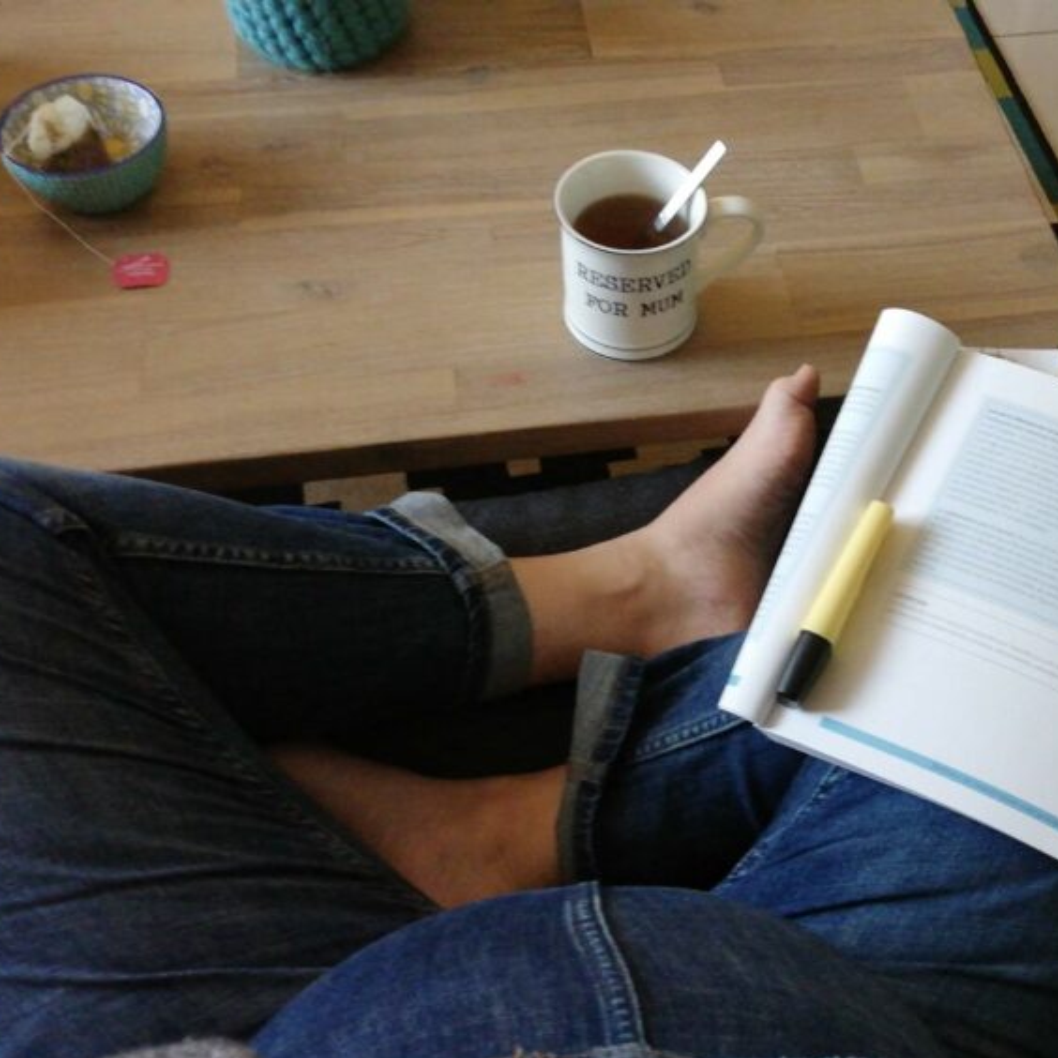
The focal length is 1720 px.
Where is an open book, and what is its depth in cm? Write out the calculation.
Pixel: (1006, 591)
Opposite edges: (974, 353), (1040, 848)
Size in pixels = √((1040 - 974)² + (848 - 353)²) = 499 px
Real size ≈ 25.8 cm
Distance from the camera = focal length · real size / size in pixels = 1720 · 25.8 / 499 = 88.9 cm
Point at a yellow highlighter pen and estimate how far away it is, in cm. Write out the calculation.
Pixel: (833, 604)
Opposite edges: (785, 704), (882, 503)
Size in pixels = √((882 - 785)² + (704 - 503)²) = 223 px
Real size ≈ 11.4 cm
Distance from the camera = focal length · real size / size in pixels = 1720 · 11.4 / 223 = 87.9 cm
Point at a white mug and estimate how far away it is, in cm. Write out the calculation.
Pixel: (640, 276)
Opposite edges: (621, 361), (657, 154)
Size in pixels = √((657 - 621)² + (361 - 154)²) = 210 px
Real size ≈ 12.3 cm
Distance from the camera = focal length · real size / size in pixels = 1720 · 12.3 / 210 = 100.7 cm
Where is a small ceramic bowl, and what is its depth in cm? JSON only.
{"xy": [119, 132], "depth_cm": 107.8}
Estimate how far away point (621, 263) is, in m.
0.981
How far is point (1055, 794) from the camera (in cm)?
83.5
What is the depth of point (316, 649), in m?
0.905
